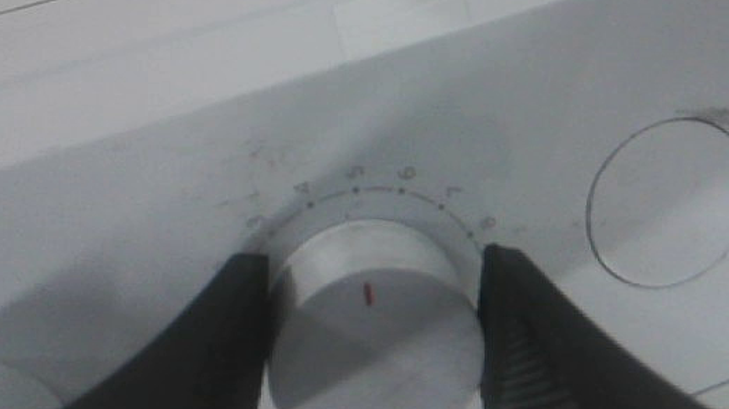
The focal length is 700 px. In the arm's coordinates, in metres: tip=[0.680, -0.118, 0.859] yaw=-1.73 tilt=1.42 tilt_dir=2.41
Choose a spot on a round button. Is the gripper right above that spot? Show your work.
Round button: at (668, 204)
Spot straight below the gripper: (372, 303)
Offset right in the image ≈ -0.002 m
Offset up in the image ≈ -0.011 m (measured parallel to the ground, though from here the point appears above the landing spot)
Image right, in the arm's axes = (cos(yaw), sin(yaw)) = (cos(-1.73), sin(-1.73)) = (-0.159, -0.987)
Image up, in the arm's axes = (-sin(yaw), cos(yaw)) = (0.987, -0.159)
Move = offset right × image right + offset up × image up = -0.002 × (-0.159, -0.987) + (-0.011) × (0.987, -0.159) = (-0.011, 0.004) m
Target = tip + move = (0.680, -0.118) + (-0.011, 0.004) = (0.669, -0.114) m
Length of the move = √((-0.011)² + 0.004²) = 0.012 m
Lined up (within 0.02 m)? 0.012 < 0.02, so yes
